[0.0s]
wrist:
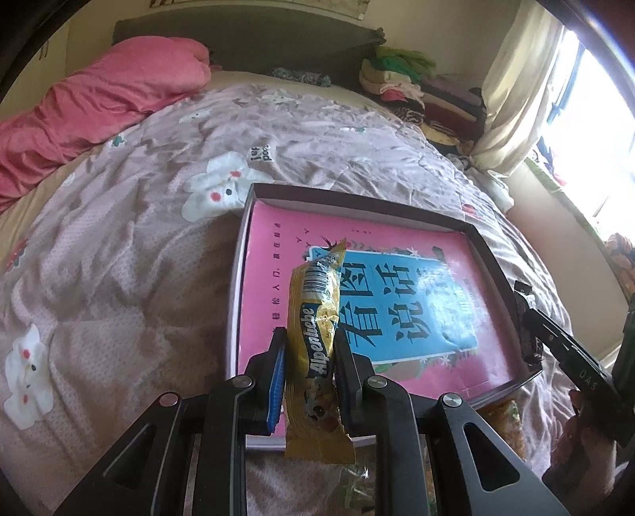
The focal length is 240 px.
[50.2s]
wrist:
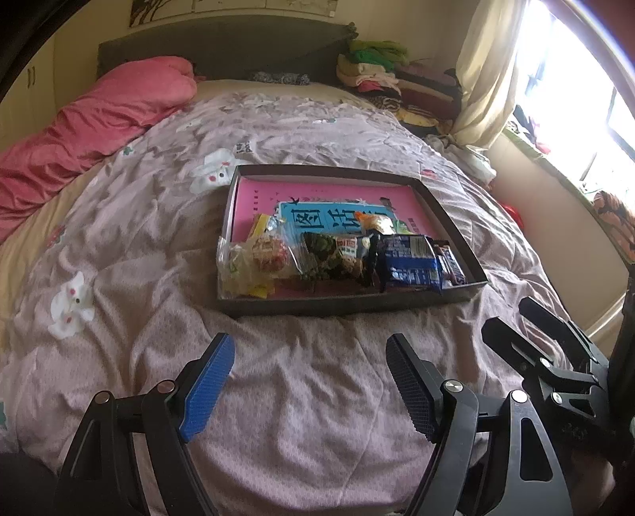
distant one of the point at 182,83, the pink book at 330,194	the point at 182,83
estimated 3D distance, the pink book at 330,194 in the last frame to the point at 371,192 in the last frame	0.072 metres
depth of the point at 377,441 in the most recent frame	0.159 metres
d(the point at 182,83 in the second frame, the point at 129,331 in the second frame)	0.799 metres
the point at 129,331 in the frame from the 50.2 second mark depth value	0.172 metres
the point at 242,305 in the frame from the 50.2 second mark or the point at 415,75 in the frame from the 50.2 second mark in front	the point at 242,305 in the frame from the 50.2 second mark
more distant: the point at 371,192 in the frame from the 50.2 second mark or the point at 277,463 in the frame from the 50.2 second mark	the point at 371,192 in the frame from the 50.2 second mark
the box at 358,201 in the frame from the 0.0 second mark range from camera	0.263 metres
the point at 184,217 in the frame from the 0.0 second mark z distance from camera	0.207 metres
